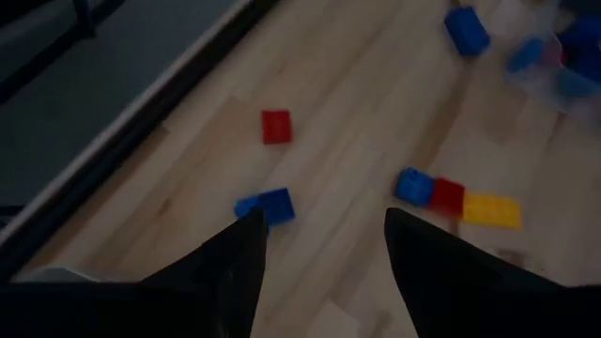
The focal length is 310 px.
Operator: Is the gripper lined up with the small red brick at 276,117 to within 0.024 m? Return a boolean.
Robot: false
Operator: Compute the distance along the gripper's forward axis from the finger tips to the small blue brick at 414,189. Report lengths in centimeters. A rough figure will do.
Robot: 20 cm
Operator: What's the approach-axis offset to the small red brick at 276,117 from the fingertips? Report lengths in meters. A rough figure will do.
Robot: 0.23 m
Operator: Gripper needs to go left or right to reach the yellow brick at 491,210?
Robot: right
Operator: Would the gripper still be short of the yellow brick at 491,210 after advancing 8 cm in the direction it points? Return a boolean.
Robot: true
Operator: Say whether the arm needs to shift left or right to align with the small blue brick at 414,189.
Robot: right
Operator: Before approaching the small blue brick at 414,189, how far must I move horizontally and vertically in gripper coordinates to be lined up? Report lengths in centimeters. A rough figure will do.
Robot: 11 cm right; 7 cm down
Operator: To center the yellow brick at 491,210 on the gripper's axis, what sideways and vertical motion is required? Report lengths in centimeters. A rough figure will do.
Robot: 19 cm right; 9 cm down
